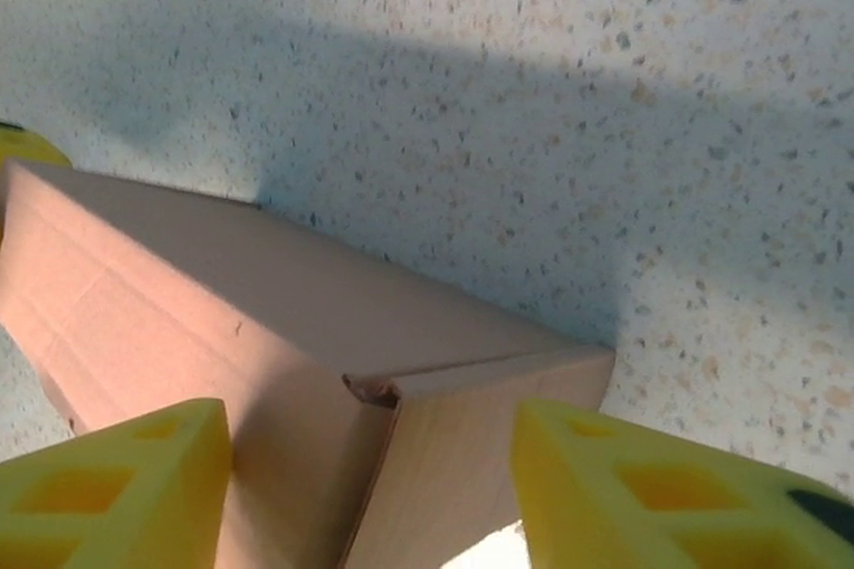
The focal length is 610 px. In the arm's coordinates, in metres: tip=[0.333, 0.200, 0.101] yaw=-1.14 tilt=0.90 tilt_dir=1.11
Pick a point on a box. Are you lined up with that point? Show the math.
Box: pixel (369, 383)
Going straight down, the gripper lands at: (369, 428)
Gap right in the image ~ 0.005 m
Gap up in the image ~ 0.008 m
Image right, in the arm's axes = (cos(yaw), sin(yaw)) = (cos(-1.14), sin(-1.14)) = (0.418, -0.909)
Image up, in the arm's axes = (-sin(yaw), cos(yaw)) = (0.909, 0.418)
Move = gap right * image right + gap up * image up = 0.005 * (0.418, -0.909) + 0.008 * (0.909, 0.418) = (0.009, -0.001) m
Target = tip + move = (0.333, 0.200) + (0.009, -0.001) = (0.342, 0.199) m
Distance to move = sqrt(0.009**2 + (-0.001)**2) = 0.009 m
Lined up (within 0.02 m)? 0.009 < 0.02, so yes
